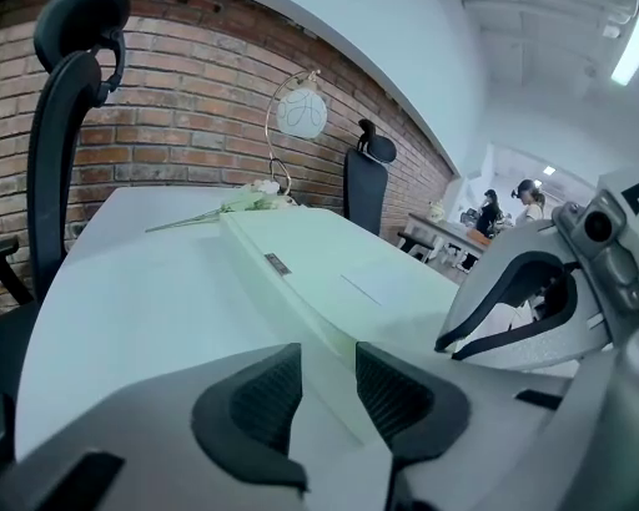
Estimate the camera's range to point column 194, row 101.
43.7 centimeters.
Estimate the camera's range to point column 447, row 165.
200.9 centimeters.
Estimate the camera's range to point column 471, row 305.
8.4 centimeters.
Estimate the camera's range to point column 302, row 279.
16.6 centimeters.
